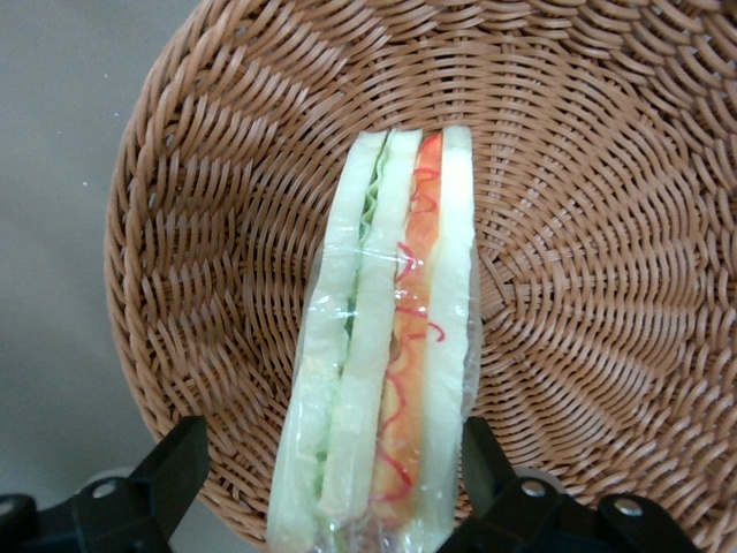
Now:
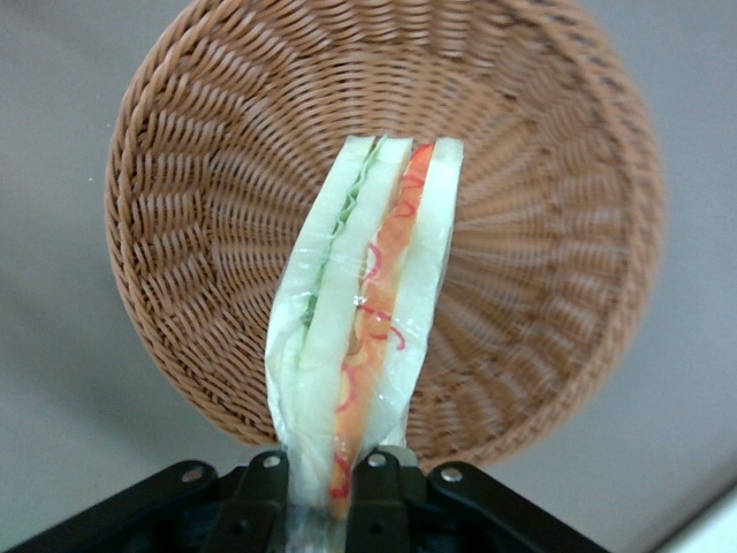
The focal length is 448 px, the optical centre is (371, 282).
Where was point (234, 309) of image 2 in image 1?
[264, 366]
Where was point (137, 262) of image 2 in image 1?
[145, 303]
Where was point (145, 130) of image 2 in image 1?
[175, 122]
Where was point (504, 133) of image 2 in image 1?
[654, 163]
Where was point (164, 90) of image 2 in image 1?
[209, 67]
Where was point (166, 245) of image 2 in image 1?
[185, 281]
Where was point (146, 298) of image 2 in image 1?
[153, 354]
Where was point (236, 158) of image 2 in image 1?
[290, 170]
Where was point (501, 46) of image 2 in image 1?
[688, 44]
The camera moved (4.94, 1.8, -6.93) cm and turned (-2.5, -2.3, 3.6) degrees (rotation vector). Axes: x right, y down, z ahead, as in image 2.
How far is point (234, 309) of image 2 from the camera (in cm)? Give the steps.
In image 1: (264, 366)
Lens distortion: small
Corrected for the turn = (264, 366) rotated by (2.5, 2.3, -3.6) degrees = (288, 351)
Shift in x = 288 − 234 = 54 px
Pixels from centre = 288 − 371 = -83 px
Depth = (focal length × move right − pixels from centre × move ahead) / shift = (448 × 4.94 − (-83) × (-6.93)) / 54 = (2213.12 − 575.19) / 54 = 1637.93 / 54 = 30.3 cm
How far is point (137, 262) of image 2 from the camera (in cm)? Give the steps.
In image 1: (145, 303)
Lens distortion: small
Corrected for the turn = (145, 303) rotated by (2.5, 2.3, -3.6) degrees = (169, 297)
Shift in y = 297 − 262 = 35 px
Pixels from centre = 297 − 282 = 15 px
Depth = (focal length × move down − pixels from centre × move ahead) / shift = (448 × 1.8 − 15 × (-6.93)) / 35 = (806.4 − (-103.95)) / 35 = 910.35 / 35 = 26.0 cm
